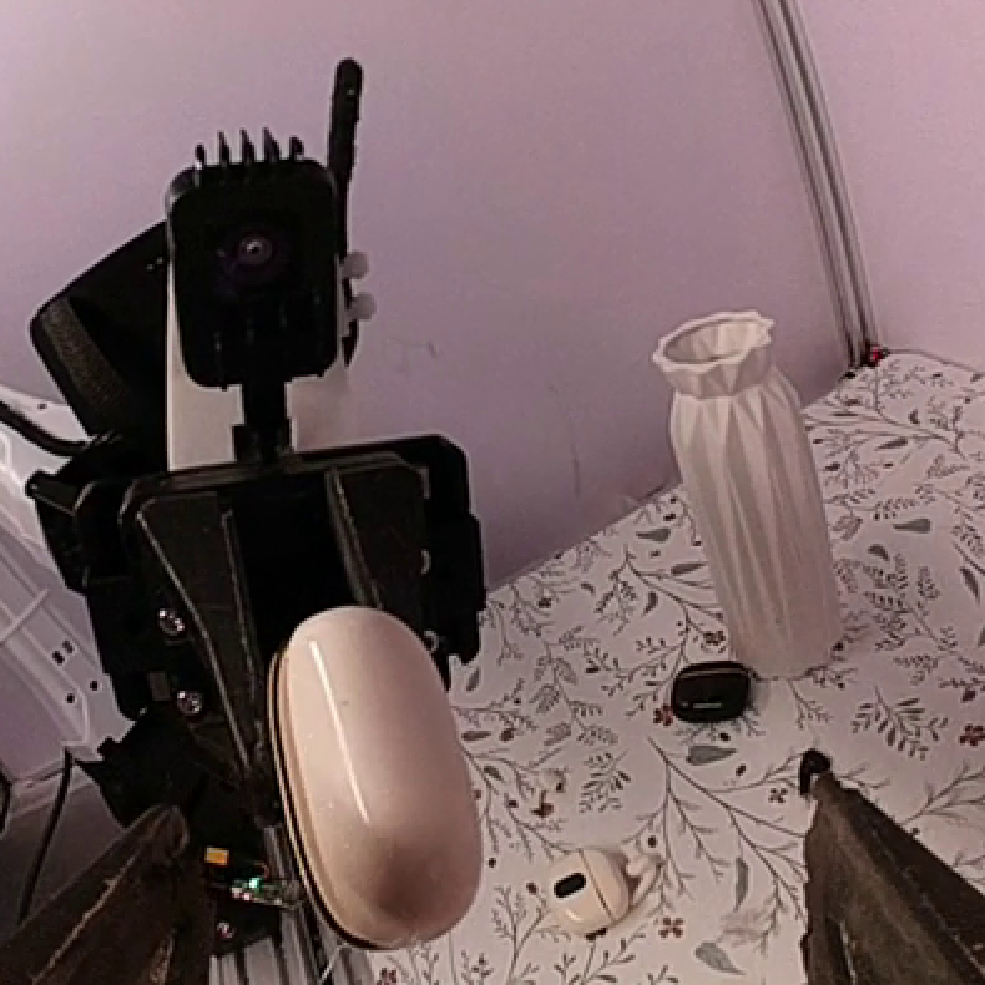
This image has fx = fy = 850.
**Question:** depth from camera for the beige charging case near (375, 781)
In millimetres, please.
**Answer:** Around 108 millimetres.

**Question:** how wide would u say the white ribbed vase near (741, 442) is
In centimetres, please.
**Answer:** Best guess: 7.6 centimetres.

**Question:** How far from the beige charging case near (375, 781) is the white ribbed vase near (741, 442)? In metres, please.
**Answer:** Close to 0.381 metres.

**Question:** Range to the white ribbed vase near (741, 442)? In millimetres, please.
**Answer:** Roughly 455 millimetres from the viewpoint.

